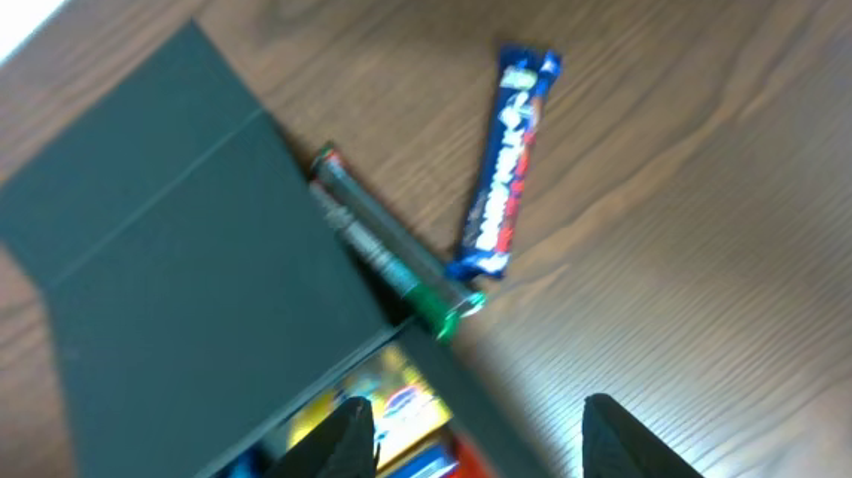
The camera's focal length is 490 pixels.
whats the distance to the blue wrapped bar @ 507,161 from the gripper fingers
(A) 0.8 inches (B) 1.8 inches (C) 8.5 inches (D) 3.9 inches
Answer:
(C) 8.5 inches
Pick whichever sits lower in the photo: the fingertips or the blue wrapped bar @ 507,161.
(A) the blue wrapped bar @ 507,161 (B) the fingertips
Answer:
(B) the fingertips
